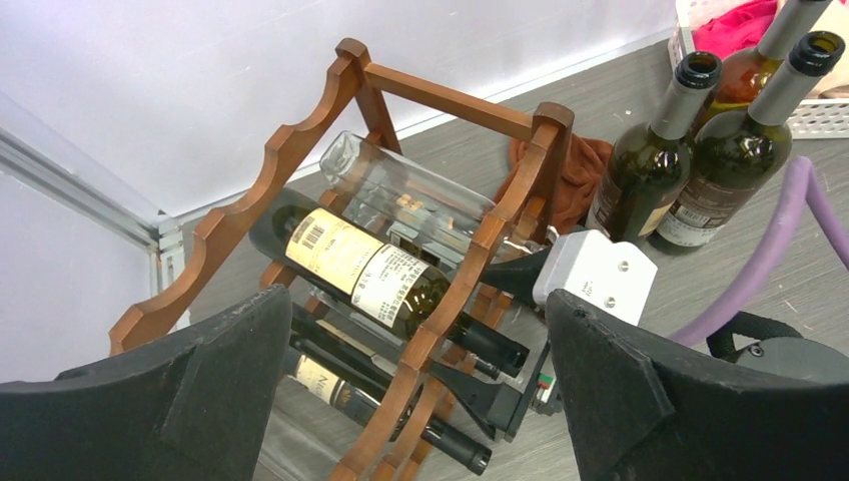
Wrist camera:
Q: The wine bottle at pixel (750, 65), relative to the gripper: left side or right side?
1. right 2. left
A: 1.
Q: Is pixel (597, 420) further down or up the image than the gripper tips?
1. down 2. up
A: 1.
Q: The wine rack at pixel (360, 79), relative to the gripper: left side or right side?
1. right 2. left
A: 2.
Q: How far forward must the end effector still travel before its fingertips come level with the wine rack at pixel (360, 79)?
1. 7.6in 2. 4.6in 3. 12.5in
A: 3.
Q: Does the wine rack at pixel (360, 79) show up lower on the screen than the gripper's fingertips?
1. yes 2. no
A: 2.
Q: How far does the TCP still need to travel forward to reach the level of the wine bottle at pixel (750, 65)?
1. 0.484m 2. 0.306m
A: 2.
